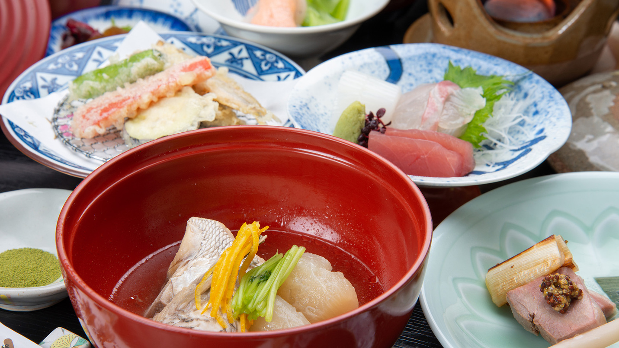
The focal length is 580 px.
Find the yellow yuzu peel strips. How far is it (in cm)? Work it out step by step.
Location: (230, 273)
Opposite edges: (212, 316), (254, 221)
Size in the image = √((254 - 212)² + (316 - 221)²) = 104 px
Physical size ≈ 4.0 cm
Depth = focal length × physical size / size in the image = 580 × 4.0 / 104 = 22.3 cm
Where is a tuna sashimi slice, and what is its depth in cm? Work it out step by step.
Location: (423, 151)
Opposite edges: (367, 142), (474, 162)
Size in the image = √((474 - 367)² + (162 - 142)²) = 109 px
Physical size ≈ 6.2 cm
Depth = focal length × physical size / size in the image = 580 × 6.2 / 109 = 33.0 cm
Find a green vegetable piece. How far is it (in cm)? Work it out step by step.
Location: (117, 74)
Opposite edges: (70, 93), (161, 57)
Size in the image = √((161 - 70)² + (93 - 57)²) = 98 px
Physical size ≈ 6.6 cm
Depth = focal length × physical size / size in the image = 580 × 6.6 / 98 = 39.1 cm
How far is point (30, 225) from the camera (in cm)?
30.4
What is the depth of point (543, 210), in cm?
31.1
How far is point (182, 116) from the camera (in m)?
0.369
